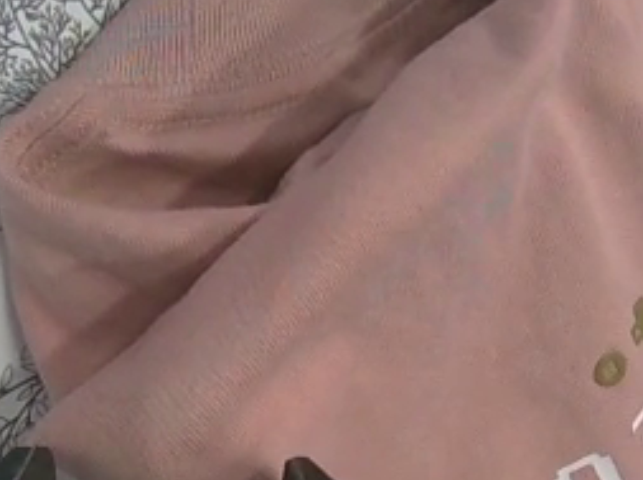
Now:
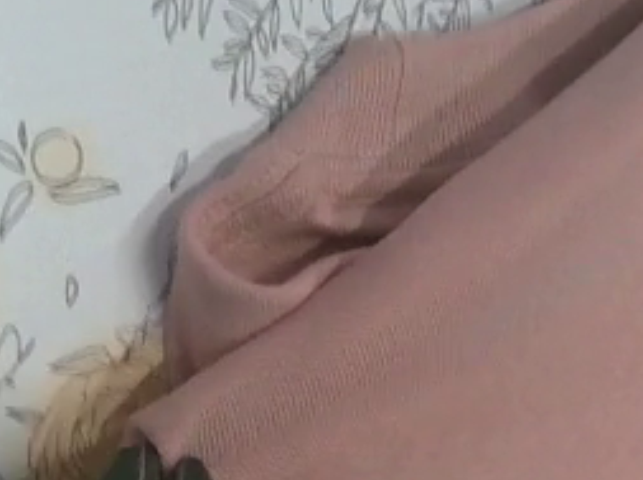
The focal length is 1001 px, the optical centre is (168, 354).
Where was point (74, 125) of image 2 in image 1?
out of view
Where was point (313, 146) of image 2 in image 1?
moved
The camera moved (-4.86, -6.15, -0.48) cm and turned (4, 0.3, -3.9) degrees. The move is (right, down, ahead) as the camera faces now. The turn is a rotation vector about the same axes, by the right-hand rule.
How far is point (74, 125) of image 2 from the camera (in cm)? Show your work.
In image 1: out of view, so can't triangulate
Estimated depth ≈ 14.0 cm
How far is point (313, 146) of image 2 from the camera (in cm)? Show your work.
In image 1: it moved, so can't triangulate
Estimated depth ≈ 15.9 cm
